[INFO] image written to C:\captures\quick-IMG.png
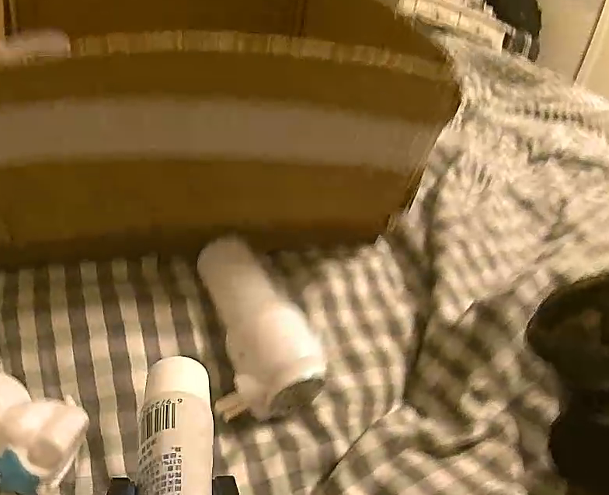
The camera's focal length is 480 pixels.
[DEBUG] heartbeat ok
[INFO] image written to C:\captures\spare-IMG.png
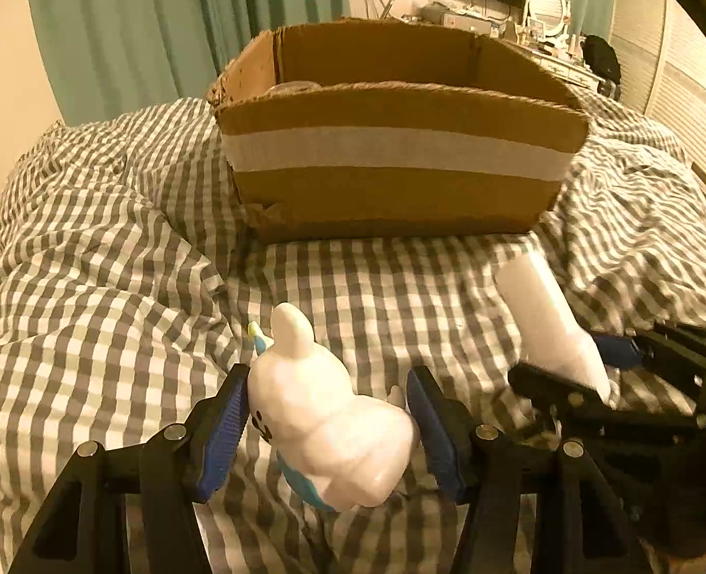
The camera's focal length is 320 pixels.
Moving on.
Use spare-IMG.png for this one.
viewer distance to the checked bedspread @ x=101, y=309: 0.15 metres
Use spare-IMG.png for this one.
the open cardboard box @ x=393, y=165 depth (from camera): 0.20 metres
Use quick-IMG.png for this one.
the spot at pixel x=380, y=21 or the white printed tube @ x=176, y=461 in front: The white printed tube @ x=176, y=461
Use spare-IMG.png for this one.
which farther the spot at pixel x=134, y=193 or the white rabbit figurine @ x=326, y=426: The spot at pixel x=134, y=193
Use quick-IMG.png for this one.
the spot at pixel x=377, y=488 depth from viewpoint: 0.20 metres
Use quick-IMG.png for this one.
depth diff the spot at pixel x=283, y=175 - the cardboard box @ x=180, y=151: 0.04 metres
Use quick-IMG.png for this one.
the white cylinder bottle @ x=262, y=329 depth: 0.22 metres
